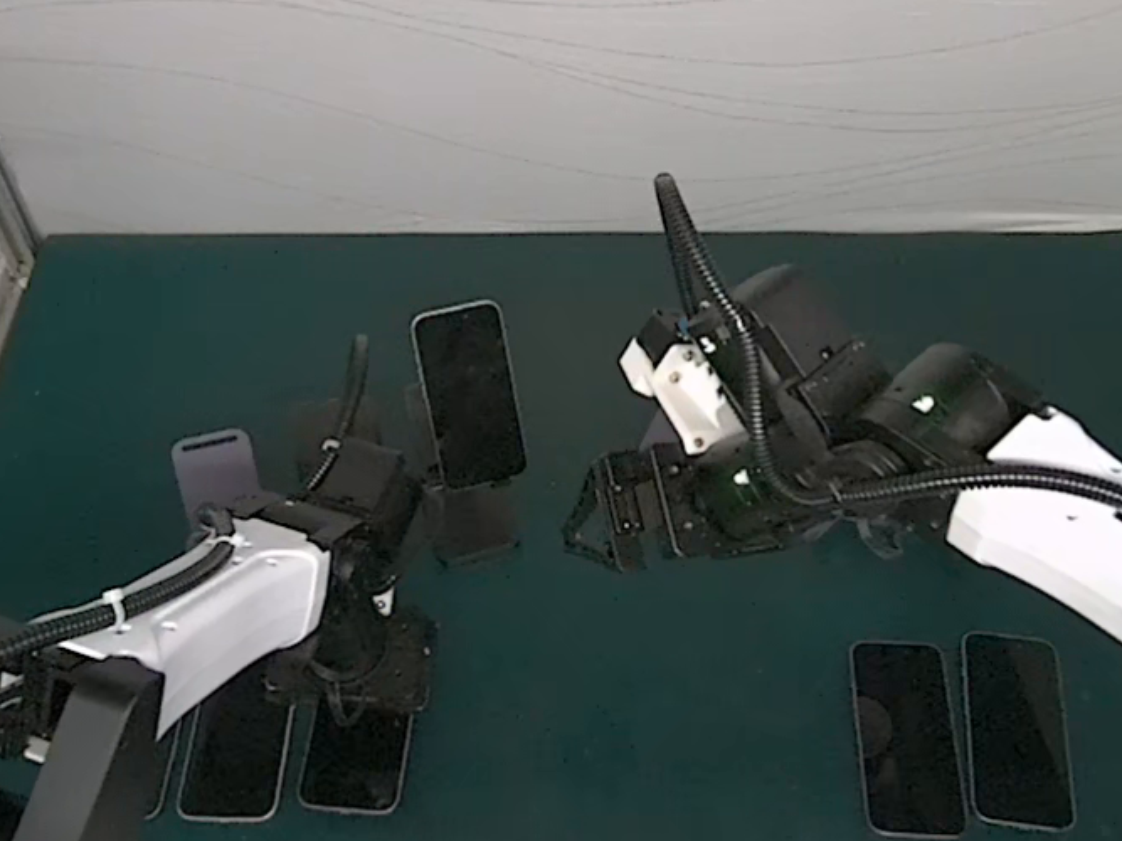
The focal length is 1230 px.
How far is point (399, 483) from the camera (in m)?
0.79
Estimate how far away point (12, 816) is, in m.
0.48
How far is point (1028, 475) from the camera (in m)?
0.51
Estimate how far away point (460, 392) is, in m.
0.96
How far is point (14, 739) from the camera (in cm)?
50.6
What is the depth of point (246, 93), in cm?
112.8
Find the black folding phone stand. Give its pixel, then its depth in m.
(332, 426), 0.957 m
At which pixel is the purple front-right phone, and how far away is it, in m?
(904, 695), 0.922 m
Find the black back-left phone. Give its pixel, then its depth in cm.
(466, 360), 95.0 cm
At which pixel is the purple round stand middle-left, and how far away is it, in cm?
(214, 470), 94.7 cm
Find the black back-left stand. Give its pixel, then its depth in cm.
(466, 523), 102.2 cm
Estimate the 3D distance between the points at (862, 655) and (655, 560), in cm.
34.4
